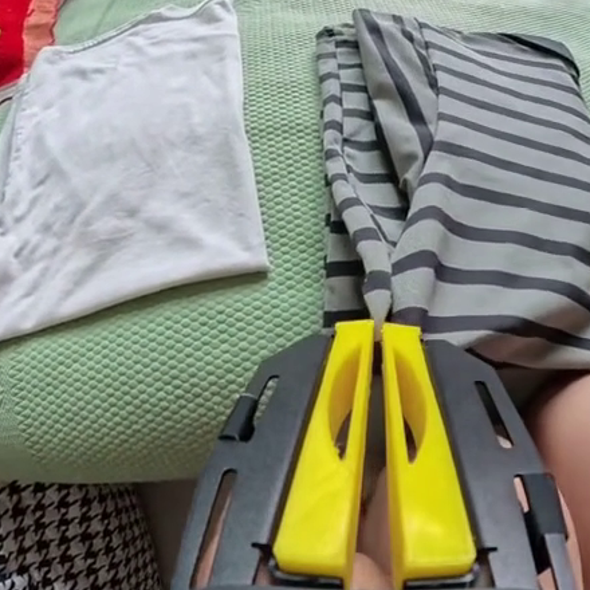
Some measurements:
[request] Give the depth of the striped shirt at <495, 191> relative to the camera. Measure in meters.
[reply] 0.295m.
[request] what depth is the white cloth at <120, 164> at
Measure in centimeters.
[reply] 34.9cm.
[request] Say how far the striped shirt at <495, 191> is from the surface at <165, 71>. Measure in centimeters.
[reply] 37.6cm.
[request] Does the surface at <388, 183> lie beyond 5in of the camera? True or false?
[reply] True.
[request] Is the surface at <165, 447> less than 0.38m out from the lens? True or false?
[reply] True.
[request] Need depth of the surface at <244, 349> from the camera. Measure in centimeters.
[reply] 29.8cm.
